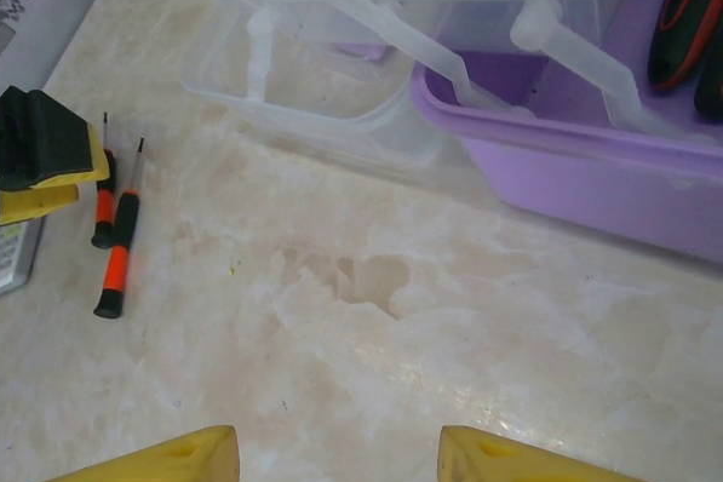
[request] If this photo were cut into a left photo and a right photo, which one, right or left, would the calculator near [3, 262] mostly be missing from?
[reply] right
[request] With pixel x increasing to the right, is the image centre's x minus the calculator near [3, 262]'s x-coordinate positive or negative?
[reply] positive
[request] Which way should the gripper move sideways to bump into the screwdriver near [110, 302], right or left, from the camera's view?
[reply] left
